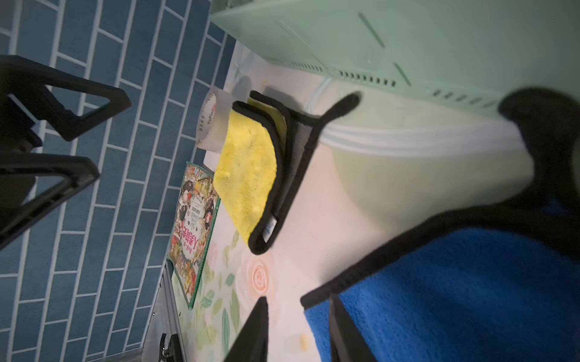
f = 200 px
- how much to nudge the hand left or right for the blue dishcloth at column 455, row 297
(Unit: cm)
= 6.9 right
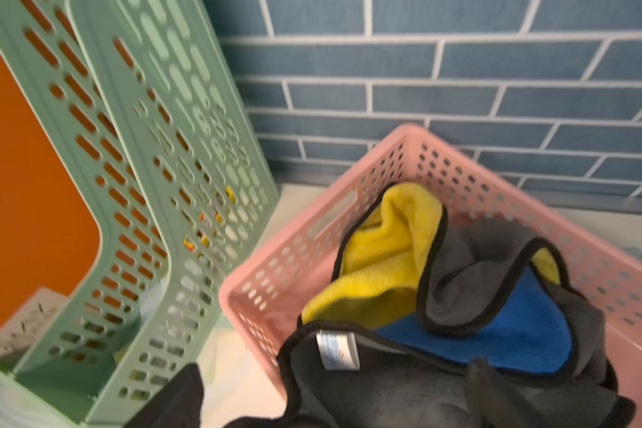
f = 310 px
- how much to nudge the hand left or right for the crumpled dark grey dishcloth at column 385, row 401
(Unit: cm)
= 4.4 right
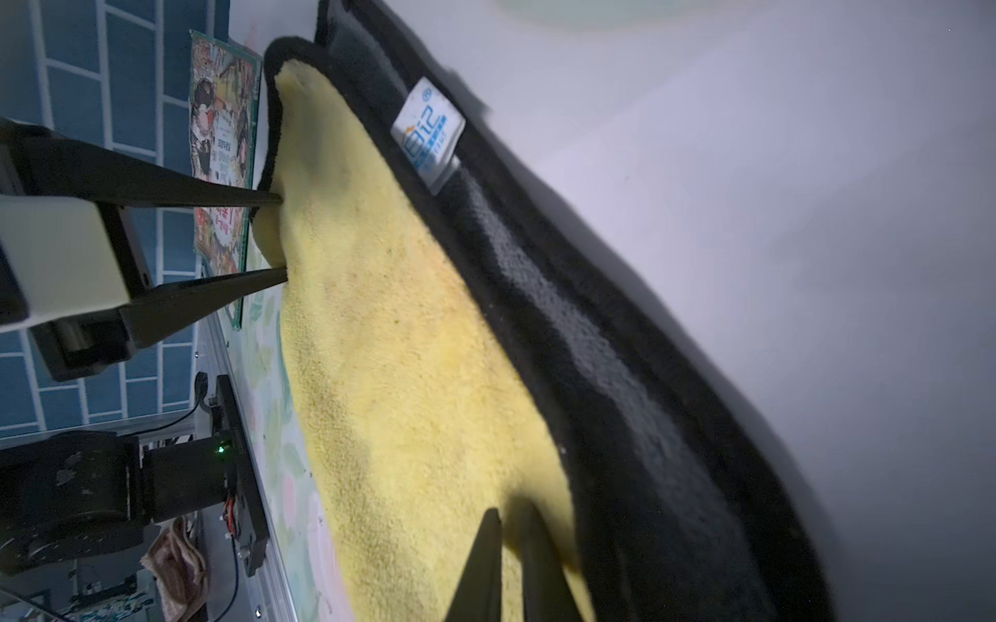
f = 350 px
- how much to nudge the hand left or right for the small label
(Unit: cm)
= 2.5 left
